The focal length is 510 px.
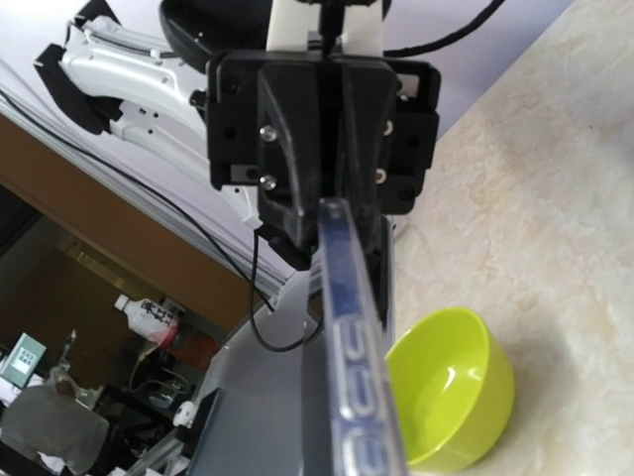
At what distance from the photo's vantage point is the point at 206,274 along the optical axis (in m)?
1.817

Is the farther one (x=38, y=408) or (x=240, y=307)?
(x=38, y=408)

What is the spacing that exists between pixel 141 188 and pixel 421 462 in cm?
68.8

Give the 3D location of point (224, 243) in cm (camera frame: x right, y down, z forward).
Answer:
(-15.3, 0.9, 87.5)

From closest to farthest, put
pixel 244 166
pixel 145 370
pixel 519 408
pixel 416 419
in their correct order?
1. pixel 244 166
2. pixel 519 408
3. pixel 416 419
4. pixel 145 370

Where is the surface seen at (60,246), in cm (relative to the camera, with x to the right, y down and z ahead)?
(-284.7, 9.3, 537.8)

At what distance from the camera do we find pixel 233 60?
0.191 meters

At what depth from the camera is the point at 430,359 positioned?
0.356 metres

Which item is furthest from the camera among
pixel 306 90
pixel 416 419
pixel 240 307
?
pixel 240 307

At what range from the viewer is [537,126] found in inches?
18.59

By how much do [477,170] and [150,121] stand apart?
351 mm

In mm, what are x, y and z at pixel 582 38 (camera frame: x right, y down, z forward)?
(292, -215, 485)

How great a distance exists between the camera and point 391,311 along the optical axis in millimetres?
507

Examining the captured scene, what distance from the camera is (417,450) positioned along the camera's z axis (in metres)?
0.322

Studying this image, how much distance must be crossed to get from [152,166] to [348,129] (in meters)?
0.705

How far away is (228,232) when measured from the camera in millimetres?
862

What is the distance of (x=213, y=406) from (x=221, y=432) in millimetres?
87

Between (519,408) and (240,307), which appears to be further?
(240,307)

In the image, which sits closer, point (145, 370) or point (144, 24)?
point (144, 24)

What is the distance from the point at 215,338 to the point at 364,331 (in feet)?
3.329

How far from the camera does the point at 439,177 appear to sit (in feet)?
1.994

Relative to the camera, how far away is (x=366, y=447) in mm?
72

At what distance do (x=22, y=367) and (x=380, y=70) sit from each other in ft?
12.450
